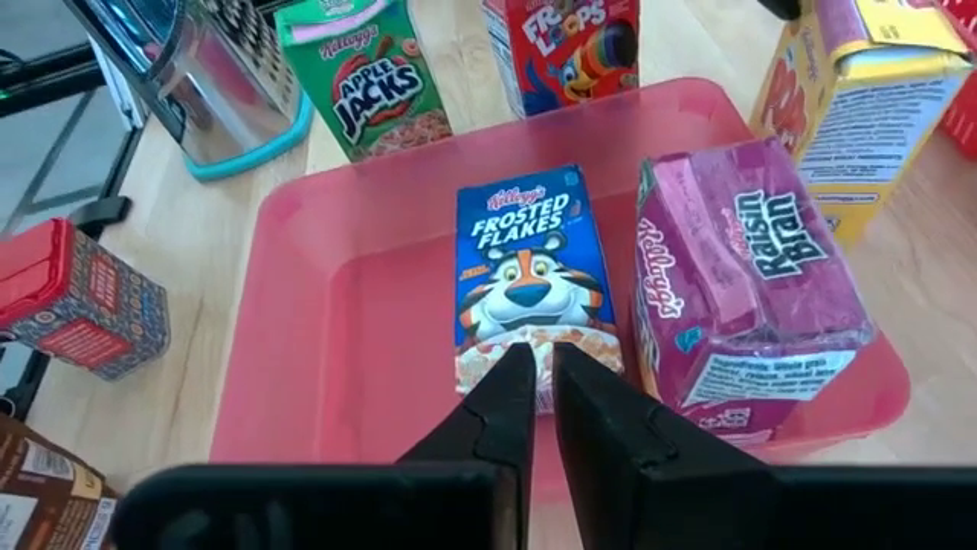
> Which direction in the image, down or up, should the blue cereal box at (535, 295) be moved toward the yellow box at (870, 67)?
up
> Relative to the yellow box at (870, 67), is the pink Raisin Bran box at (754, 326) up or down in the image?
down
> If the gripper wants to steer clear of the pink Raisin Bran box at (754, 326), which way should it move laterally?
left
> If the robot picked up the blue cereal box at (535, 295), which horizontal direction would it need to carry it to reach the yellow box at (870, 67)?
right
